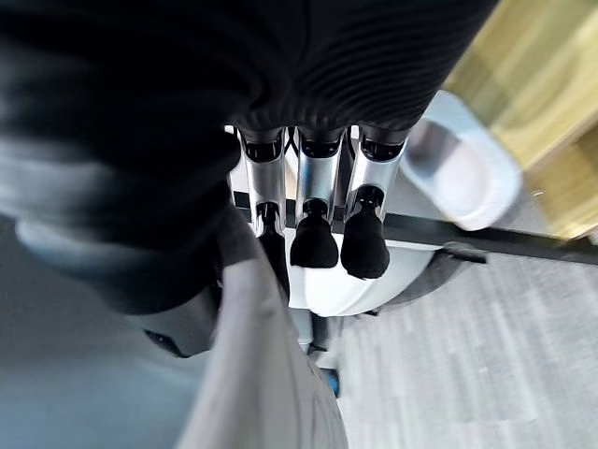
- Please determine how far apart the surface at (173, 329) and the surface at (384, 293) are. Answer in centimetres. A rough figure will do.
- Estimated: 95 cm.
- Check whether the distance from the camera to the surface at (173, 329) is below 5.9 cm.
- no
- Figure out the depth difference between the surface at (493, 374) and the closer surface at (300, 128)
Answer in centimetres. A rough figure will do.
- Something like 64 cm.
